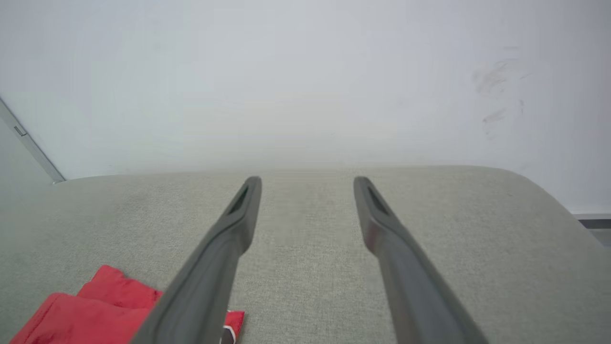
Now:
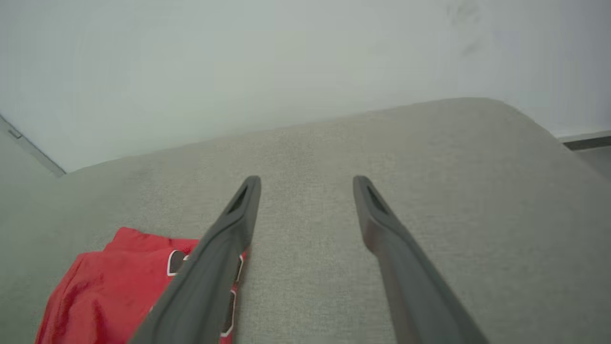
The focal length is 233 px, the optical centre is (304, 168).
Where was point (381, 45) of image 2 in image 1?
[403, 101]
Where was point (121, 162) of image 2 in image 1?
[120, 181]
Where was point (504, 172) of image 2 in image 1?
[536, 267]
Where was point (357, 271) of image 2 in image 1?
out of view
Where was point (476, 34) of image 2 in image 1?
[499, 104]
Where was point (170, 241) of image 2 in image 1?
[155, 293]
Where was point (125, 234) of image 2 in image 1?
[106, 276]
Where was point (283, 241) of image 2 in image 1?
[284, 320]
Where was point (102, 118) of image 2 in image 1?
[112, 130]
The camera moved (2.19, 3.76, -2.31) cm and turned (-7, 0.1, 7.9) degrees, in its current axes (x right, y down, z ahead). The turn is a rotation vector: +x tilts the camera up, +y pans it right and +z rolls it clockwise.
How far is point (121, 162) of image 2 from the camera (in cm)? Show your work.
In image 1: (120, 181)
Lens distortion: small
Without the rotation = (120, 181) rotated by (7, -0.1, -7.9) degrees = (122, 178)
Disparity in y = 178 − 162 = 16 px
Pixels from centre = 178 − 168 = 10 px
Depth = (focal length × move down − pixels from centre × move ahead) ÷ disparity = (233 × 3.76 − 10 × (-2.31)) ÷ 16 = (876.08 − (-23.1)) ÷ 16 = 899.18 ÷ 16 = 56.2 cm
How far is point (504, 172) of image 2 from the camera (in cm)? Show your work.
In image 1: (536, 267)
Lens distortion: too large to triangulate
Depth ≈ 27.1 cm
